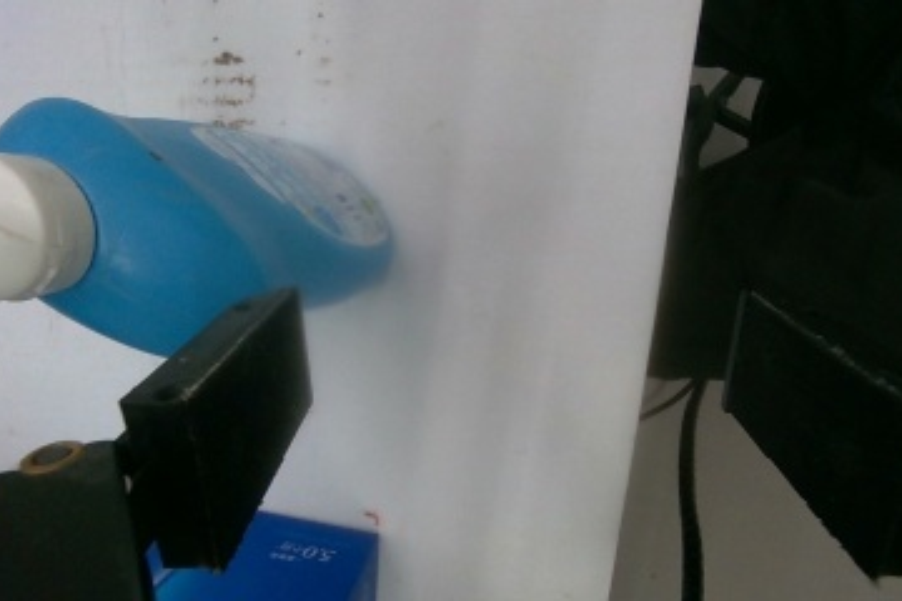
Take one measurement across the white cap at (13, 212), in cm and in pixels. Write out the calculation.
Actual size ≈ 3.1 cm
Edge pixels: (13, 156), (13, 299)
Size in pixels = 299 - 156 = 143 px
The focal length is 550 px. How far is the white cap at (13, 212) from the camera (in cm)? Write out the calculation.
Depth = focal length · actual size / size in pixels = 550 · 3.1 / 143 = 11.9 cm
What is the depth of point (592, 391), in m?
0.296
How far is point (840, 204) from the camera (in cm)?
34.7
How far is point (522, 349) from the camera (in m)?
0.297
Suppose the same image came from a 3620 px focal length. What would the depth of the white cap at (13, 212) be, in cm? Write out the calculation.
Depth = focal length · actual size / size in pixels = 3620 · 3.1 / 143 = 78.5 cm
